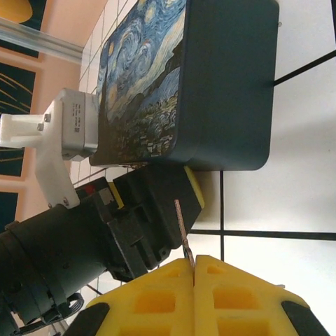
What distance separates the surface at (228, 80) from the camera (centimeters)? That's 15.5 centimeters.
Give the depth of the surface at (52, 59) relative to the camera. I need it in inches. Somewhere near 33.5 inches.
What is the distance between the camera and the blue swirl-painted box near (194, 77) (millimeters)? 142 millimeters, roughly.
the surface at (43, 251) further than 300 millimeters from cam no
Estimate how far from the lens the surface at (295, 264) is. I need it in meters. Depth: 0.152 meters.
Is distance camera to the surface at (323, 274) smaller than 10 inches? yes
